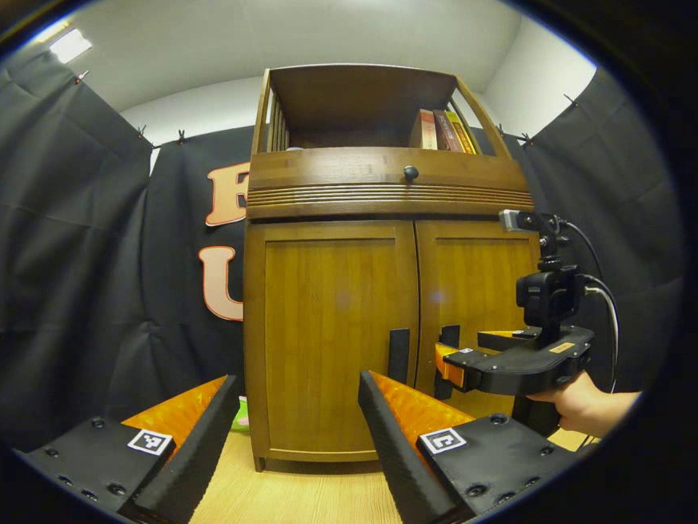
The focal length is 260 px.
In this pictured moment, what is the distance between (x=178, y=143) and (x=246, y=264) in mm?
1187

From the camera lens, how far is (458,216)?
42.9 cm

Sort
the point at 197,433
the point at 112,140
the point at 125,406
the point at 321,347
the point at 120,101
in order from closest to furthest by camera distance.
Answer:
1. the point at 197,433
2. the point at 321,347
3. the point at 125,406
4. the point at 112,140
5. the point at 120,101

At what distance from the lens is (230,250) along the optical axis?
2.936 ft

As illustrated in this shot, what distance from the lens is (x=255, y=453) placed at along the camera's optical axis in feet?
1.117

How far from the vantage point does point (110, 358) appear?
0.548 m

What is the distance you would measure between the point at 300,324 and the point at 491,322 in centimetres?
35.3

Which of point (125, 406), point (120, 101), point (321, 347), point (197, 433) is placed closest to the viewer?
point (197, 433)

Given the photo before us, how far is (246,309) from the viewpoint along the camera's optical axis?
37.5 cm

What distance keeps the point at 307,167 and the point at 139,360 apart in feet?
3.223

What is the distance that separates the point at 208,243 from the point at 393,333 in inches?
33.66

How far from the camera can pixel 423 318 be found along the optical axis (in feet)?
1.322

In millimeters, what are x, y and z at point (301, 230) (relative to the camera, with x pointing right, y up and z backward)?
(-77, 59, -409)

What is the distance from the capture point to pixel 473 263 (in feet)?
1.408

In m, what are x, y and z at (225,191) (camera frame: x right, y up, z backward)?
(-0.504, 0.342, -0.939)

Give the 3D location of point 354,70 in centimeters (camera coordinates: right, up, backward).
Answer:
(6.0, 66.5, -58.6)

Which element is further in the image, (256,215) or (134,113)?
(134,113)

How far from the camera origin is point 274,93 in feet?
2.118

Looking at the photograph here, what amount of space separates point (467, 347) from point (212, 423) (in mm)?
435

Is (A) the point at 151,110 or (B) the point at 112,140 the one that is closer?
(B) the point at 112,140

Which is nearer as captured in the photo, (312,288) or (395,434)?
(395,434)

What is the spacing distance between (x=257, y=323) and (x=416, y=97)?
90.5 centimetres

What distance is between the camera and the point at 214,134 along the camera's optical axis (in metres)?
1.037
